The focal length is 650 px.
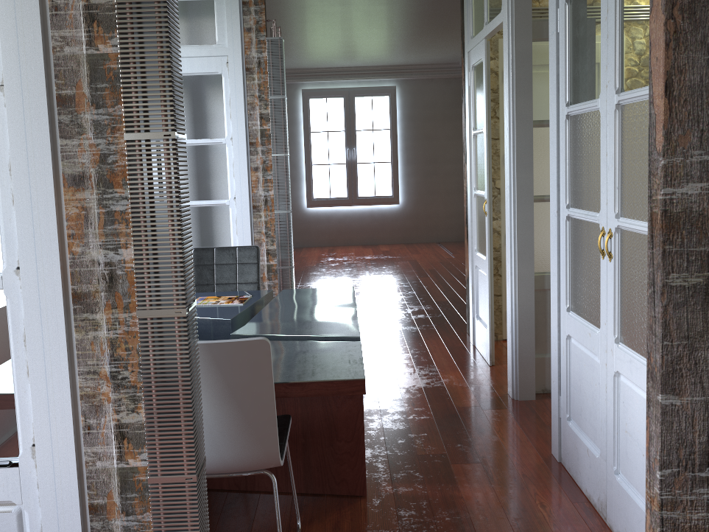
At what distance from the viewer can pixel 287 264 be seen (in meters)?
4.62

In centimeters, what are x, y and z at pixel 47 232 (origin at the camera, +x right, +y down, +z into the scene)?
(-70, -8, 149)

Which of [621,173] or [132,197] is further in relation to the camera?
[621,173]

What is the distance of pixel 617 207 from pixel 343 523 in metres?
1.59

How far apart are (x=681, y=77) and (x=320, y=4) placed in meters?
5.56

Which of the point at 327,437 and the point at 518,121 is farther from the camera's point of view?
the point at 518,121

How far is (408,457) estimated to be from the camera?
3.18 m

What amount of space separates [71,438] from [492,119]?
4008 mm

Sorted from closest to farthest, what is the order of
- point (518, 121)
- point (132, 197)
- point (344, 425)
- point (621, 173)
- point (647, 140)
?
1. point (132, 197)
2. point (647, 140)
3. point (621, 173)
4. point (344, 425)
5. point (518, 121)

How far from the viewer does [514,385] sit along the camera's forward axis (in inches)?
152

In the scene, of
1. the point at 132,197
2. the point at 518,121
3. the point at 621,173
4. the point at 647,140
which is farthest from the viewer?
the point at 518,121

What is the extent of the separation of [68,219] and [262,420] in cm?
85

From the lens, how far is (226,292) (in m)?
3.96

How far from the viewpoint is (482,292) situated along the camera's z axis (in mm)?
4662

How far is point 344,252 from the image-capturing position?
10.4m

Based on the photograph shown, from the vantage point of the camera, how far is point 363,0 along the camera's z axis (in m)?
6.28

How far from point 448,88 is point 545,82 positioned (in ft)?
24.5

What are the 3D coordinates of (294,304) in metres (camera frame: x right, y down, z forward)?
(-0.32, 0.21, 3.54)

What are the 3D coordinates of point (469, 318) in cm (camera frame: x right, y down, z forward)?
(92, 42, 524)

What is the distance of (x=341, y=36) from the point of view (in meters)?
8.04

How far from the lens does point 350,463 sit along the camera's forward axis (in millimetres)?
2811

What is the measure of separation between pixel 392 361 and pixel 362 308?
1.74 meters

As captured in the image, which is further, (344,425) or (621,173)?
(344,425)
